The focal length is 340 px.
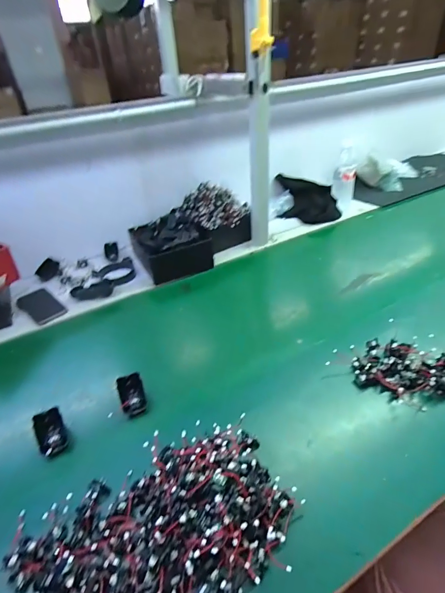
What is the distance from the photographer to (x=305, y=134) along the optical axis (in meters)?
1.487

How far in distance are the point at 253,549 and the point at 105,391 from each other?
59.7cm

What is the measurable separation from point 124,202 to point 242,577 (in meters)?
1.109

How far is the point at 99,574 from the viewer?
38.6 centimetres

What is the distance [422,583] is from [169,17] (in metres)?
1.553

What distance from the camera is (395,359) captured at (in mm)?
600

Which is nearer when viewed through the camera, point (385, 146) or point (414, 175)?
point (414, 175)

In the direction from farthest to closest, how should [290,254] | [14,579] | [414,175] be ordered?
[414,175], [290,254], [14,579]

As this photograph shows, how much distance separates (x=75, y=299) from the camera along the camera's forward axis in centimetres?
85.4

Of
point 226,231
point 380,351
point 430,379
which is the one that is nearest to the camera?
point 430,379

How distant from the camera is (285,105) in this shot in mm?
1398

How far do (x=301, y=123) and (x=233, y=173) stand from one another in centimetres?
46.5

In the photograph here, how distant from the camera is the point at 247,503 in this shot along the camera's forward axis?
411mm

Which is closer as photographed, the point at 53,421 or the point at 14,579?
the point at 14,579

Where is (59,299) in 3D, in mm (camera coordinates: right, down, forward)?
(-417, 7, 860)

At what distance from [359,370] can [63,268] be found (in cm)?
84.2

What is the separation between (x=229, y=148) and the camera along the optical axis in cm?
119.8

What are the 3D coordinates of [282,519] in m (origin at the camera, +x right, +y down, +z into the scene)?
(0.077, 0.286, 0.431)

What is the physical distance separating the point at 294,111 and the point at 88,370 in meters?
1.299

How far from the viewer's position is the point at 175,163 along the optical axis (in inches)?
48.60

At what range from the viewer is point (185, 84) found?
98.1 cm

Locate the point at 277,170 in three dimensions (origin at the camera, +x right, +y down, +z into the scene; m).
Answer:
(0.241, -0.550, 1.464)

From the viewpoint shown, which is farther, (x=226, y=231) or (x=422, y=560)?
(x=226, y=231)
